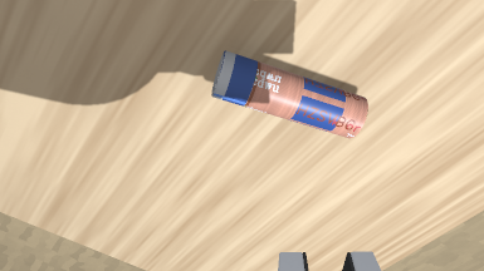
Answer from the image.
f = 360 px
Moving straight along its axis, the tool tip reaches the level of the battery after eight centimetres.
Moving straight along its axis, the tool tip reaches the level of the point at (473, 68) after ten centimetres.
Moving straight along its axis, the tool tip reaches the level of the point at (175, 78) after ten centimetres.
The left-right offset of the point at (473, 68) with respect to the end effector is nine centimetres right.
